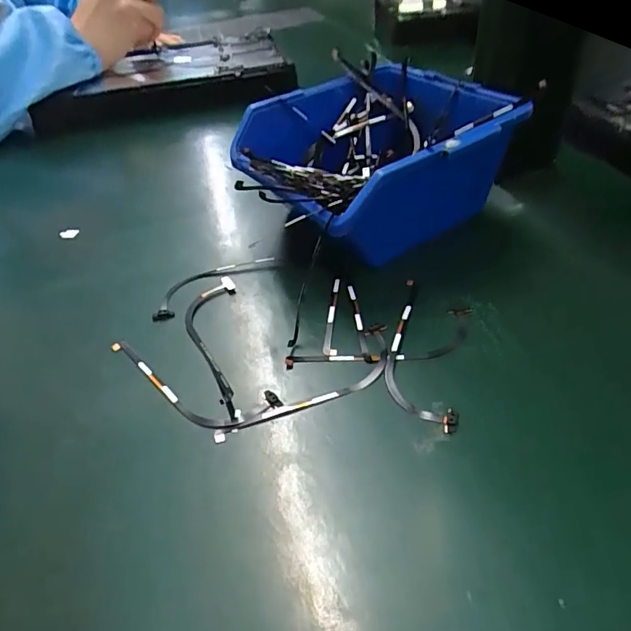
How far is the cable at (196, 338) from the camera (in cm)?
22.3
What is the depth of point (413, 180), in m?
0.243
